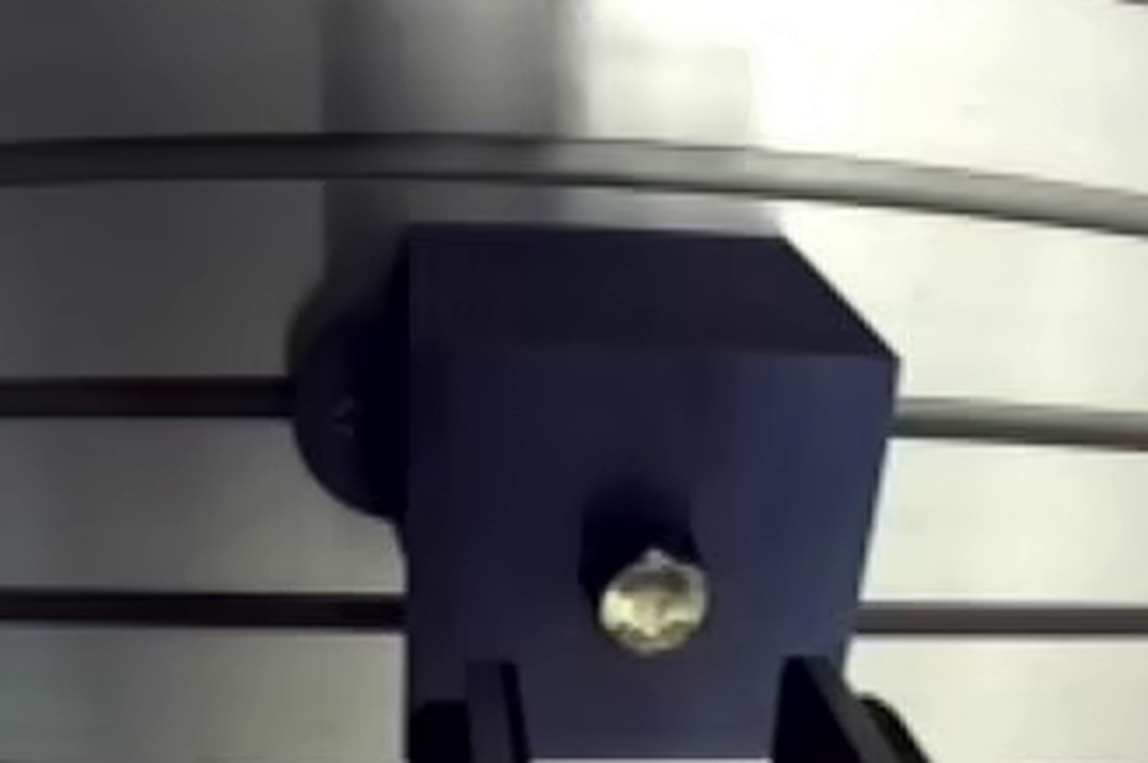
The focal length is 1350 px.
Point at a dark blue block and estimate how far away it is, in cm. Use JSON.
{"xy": [638, 488], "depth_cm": 19.9}
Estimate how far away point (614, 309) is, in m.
0.21
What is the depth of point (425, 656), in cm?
21.3
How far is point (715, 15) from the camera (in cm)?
23.1
